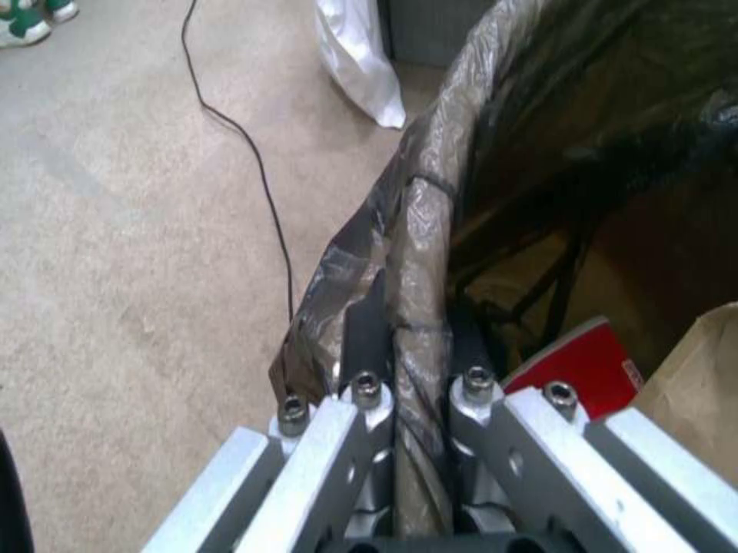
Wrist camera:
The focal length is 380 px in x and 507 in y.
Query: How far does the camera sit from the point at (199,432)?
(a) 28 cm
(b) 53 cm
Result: (b) 53 cm
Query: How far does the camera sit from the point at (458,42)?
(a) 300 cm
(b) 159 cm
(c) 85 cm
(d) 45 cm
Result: (c) 85 cm
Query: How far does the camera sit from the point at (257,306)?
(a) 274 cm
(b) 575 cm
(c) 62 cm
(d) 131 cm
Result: (c) 62 cm
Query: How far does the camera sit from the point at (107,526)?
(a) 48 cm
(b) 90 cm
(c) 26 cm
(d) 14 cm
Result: (a) 48 cm
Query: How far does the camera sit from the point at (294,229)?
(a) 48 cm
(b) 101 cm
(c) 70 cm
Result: (c) 70 cm
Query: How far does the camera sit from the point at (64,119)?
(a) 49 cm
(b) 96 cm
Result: (b) 96 cm
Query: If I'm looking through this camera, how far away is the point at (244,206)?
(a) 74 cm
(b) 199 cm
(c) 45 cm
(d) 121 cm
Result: (a) 74 cm
